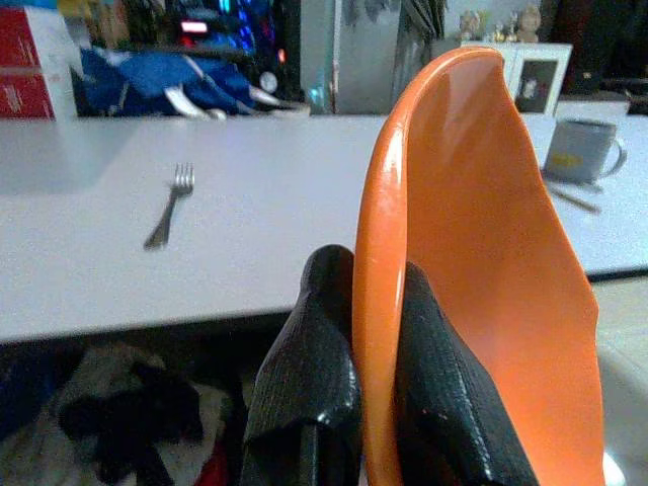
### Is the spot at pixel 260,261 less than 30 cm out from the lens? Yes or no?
No

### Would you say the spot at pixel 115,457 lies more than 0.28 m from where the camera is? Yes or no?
Yes

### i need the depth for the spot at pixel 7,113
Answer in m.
0.801

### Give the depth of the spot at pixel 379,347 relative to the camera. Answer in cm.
6.2

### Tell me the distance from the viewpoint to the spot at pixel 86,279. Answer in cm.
31.4

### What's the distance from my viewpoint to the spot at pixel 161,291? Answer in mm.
306

